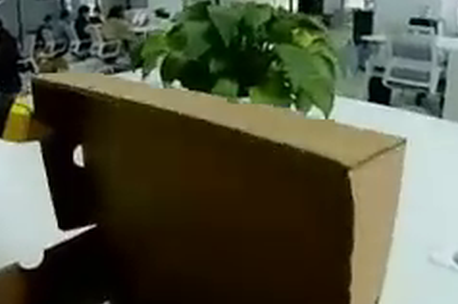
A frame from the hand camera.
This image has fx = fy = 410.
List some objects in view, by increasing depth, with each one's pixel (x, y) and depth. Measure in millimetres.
1. green potted plant: [256, 52], 631 mm
2. white office chair: [414, 66], 3092 mm
3. white office chair: [108, 50], 5424 mm

